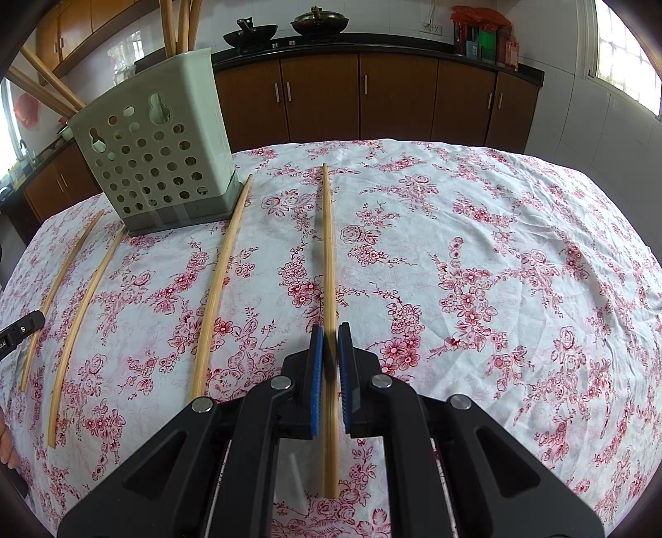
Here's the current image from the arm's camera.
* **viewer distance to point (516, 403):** 9.0cm
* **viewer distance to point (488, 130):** 111.2cm
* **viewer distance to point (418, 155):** 26.0cm
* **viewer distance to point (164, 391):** 10.4cm
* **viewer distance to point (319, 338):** 10.6cm
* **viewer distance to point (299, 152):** 26.6cm
